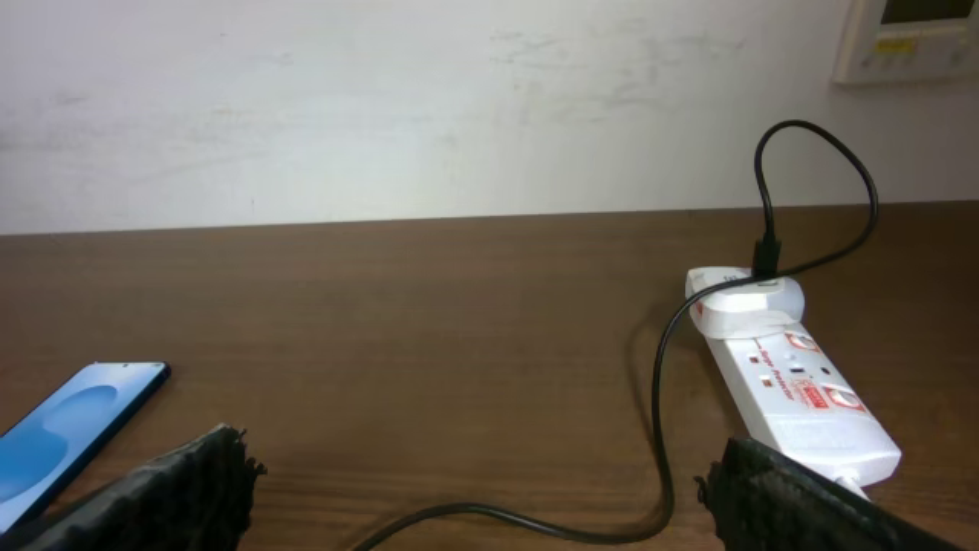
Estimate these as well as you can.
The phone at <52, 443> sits 13 inches from the camera.
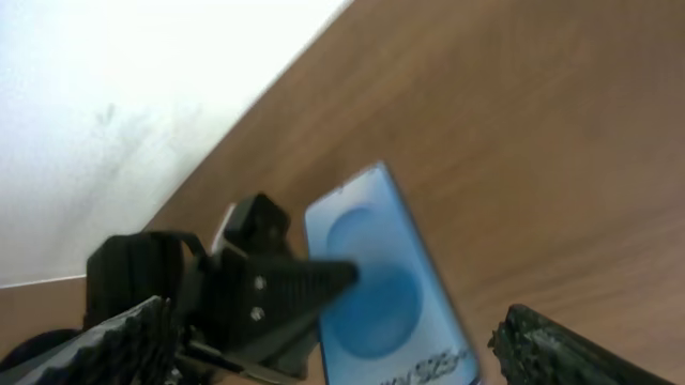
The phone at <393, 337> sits 6 inches from the camera.
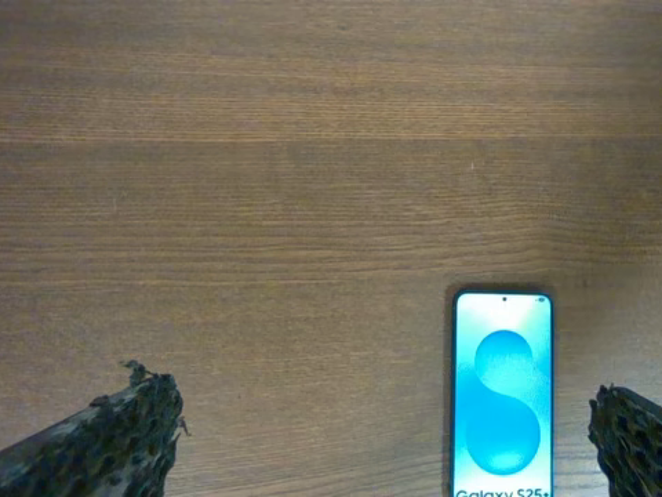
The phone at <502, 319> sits 13 inches from the camera.
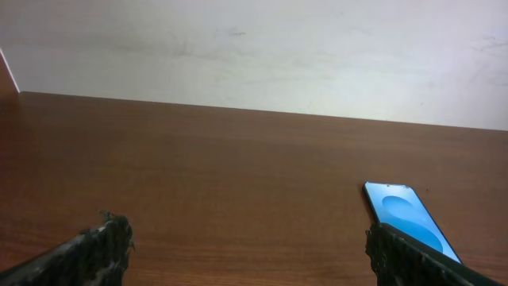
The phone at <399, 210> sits 14 inches from the camera.
